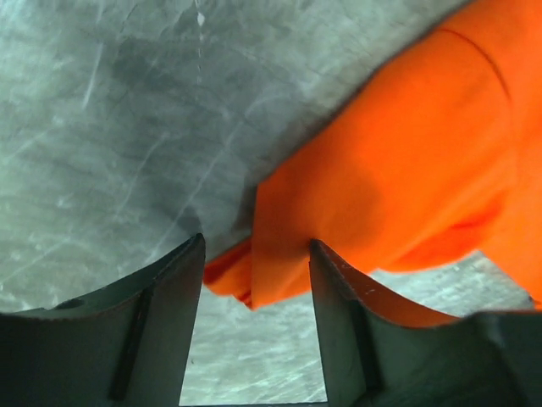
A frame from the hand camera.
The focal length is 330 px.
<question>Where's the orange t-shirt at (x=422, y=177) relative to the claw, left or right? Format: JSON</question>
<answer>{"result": "right"}</answer>
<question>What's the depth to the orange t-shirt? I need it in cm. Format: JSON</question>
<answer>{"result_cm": 13.7}</answer>
